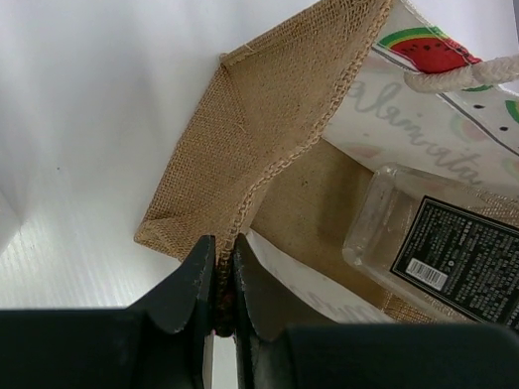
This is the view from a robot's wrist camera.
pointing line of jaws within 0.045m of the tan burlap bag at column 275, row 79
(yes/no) yes
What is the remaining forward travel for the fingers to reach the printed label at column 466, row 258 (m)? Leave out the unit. 0.041
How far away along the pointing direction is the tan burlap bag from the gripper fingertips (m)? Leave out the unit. 0.087
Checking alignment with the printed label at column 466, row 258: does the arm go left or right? right
